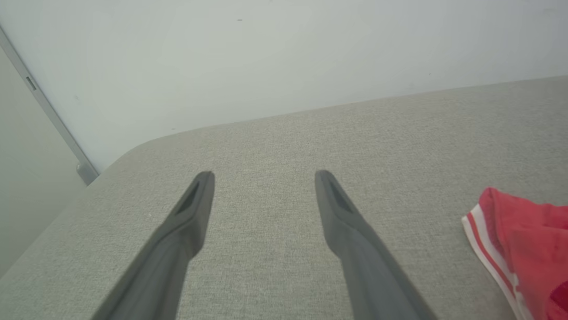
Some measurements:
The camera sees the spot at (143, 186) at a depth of 354 millimetres.
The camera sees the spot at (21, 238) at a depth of 612 millimetres.
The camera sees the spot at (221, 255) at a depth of 227 millimetres.
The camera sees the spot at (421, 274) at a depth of 182 millimetres.
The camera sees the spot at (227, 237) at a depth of 242 millimetres.
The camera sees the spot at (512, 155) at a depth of 255 millimetres.
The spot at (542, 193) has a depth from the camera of 212 millimetres.
